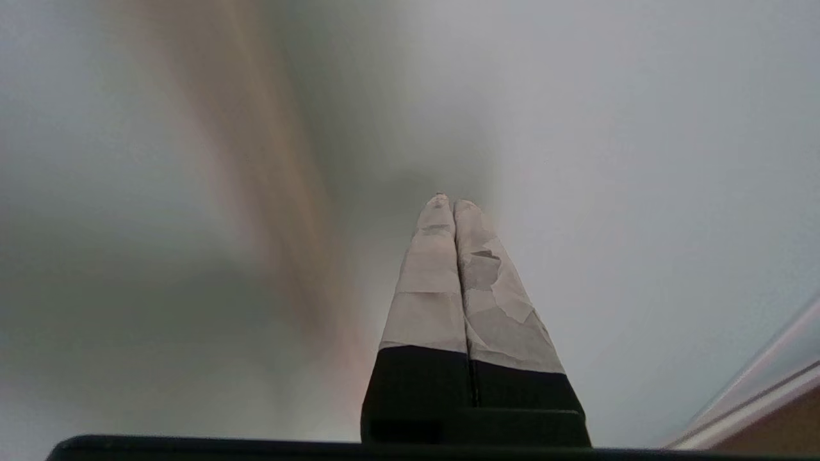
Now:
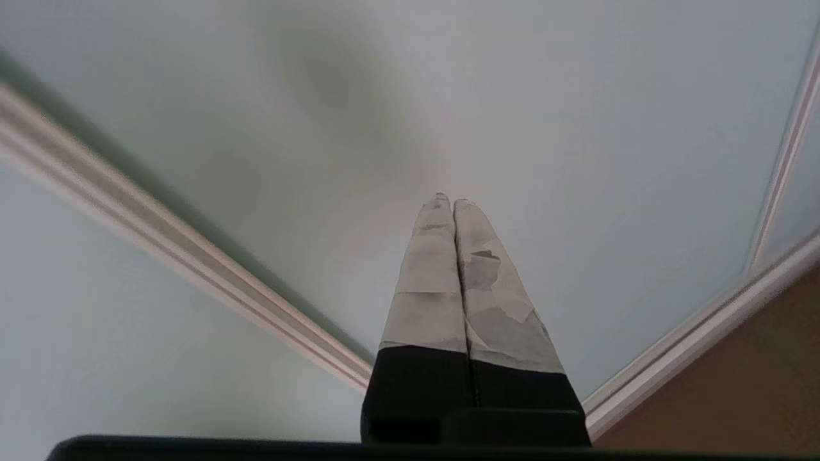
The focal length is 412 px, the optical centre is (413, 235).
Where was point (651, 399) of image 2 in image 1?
out of view
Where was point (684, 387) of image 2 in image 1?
out of view
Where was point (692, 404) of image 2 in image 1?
out of view
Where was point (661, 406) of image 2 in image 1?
out of view
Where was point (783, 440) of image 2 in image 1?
out of view
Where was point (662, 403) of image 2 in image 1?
out of view
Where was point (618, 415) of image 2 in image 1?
out of view
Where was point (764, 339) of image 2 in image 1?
out of view
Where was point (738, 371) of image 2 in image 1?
out of view
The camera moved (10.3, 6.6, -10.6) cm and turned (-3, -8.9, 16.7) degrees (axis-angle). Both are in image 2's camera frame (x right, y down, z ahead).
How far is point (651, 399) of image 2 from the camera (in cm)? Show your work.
Match in image 1: out of view, so can't triangulate
Depth by eye ≈ 98.1 cm
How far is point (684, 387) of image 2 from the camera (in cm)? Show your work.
Match in image 1: out of view, so can't triangulate
Depth by eye ≈ 98.0 cm
